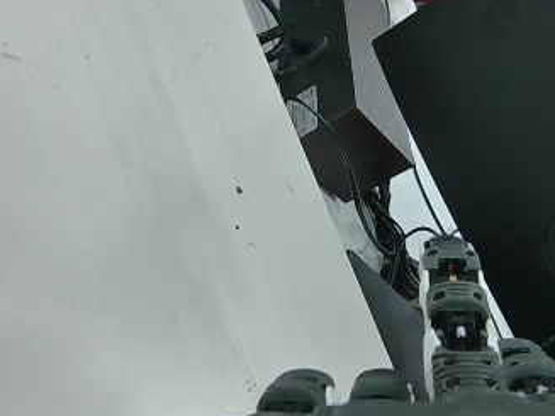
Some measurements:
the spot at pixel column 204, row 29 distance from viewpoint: 42.4 centimetres
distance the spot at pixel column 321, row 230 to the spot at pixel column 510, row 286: 17.1 centimetres
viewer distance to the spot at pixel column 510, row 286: 52.7 centimetres
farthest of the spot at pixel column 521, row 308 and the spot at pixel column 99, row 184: The spot at pixel column 521, row 308
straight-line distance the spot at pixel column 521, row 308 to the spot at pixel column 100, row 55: 32.4 centimetres
